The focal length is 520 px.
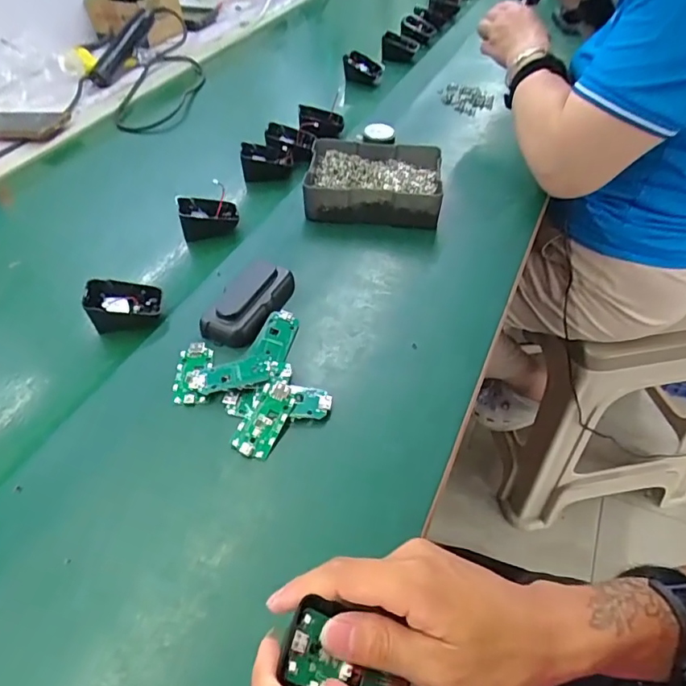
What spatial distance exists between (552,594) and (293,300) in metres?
0.337

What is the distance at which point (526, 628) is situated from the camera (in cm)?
25.5

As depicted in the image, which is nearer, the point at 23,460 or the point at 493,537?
the point at 23,460

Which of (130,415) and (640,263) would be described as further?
(640,263)

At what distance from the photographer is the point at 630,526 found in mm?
1099

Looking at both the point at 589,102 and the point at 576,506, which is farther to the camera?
the point at 576,506

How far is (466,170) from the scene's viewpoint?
2.298 feet

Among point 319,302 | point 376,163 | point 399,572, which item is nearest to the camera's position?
point 399,572

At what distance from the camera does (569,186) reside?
0.603 m

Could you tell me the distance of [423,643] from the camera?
0.249 metres

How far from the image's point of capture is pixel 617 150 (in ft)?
1.839

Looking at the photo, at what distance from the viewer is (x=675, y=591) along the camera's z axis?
299mm

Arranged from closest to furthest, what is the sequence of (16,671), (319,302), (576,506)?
(16,671) → (319,302) → (576,506)

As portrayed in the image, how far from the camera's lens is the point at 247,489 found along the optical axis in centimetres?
38.6

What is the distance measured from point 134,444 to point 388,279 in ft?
0.965

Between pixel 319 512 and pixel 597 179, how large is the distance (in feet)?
1.601

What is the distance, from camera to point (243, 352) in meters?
0.468

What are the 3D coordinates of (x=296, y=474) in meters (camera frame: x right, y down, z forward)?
(-0.035, 0.101, 0.396)

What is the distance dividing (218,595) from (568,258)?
652 mm

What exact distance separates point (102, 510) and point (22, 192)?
61.4cm

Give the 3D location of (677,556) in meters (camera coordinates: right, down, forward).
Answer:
(0.703, 0.449, 1.090)

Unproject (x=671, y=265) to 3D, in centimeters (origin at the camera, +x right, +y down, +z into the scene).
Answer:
(44.0, -10.4, 69.4)

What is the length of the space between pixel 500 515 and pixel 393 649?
3.067 ft
